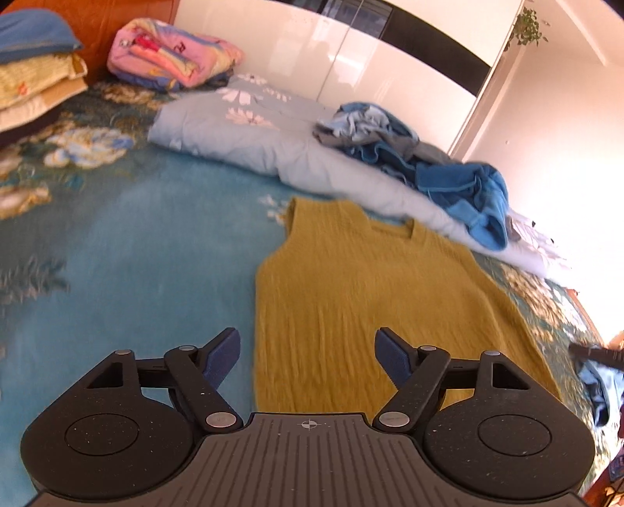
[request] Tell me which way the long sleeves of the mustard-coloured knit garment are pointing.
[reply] It has no sleeves; it's sleeveless.
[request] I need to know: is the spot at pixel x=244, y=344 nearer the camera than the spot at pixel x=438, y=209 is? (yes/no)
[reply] Yes.
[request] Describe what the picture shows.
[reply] A mustard-yellow knit vest lies on a bed with a blue floral cover, with a folded duvet, a heap of blue clothes and other bedding behind it, and a black gripper in the foreground.
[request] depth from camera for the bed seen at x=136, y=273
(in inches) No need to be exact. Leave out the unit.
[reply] 10
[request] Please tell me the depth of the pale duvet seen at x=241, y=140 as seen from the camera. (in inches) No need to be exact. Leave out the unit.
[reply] 18
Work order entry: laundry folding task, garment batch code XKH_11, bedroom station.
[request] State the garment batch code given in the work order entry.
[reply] The garment batch code is XKH_11.
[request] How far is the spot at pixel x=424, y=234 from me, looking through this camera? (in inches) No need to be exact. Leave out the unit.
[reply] 21
